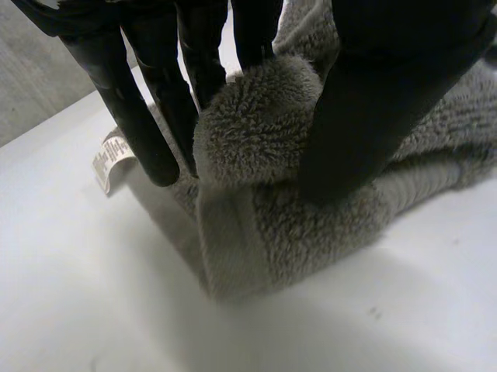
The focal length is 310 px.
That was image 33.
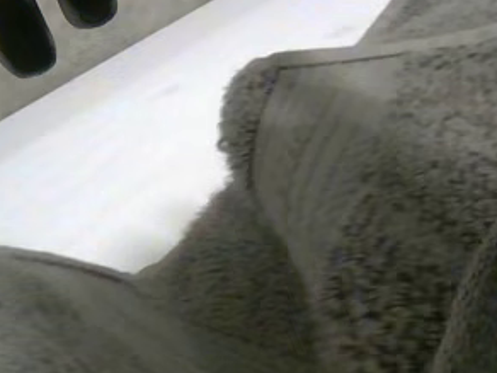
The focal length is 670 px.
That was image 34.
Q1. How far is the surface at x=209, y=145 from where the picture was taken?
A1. 32.7 centimeters

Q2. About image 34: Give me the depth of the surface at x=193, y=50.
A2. 52.6 centimeters

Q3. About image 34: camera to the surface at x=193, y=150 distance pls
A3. 33.2 centimeters

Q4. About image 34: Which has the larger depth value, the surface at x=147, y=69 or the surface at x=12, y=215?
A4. the surface at x=147, y=69

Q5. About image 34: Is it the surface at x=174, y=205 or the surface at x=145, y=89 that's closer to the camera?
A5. the surface at x=174, y=205

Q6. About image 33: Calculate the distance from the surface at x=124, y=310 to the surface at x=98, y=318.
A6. 1.5 centimeters

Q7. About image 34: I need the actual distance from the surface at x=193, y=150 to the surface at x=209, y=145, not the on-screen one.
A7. 1.0 centimeters

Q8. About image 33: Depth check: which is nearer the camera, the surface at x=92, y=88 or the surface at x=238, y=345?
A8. the surface at x=238, y=345

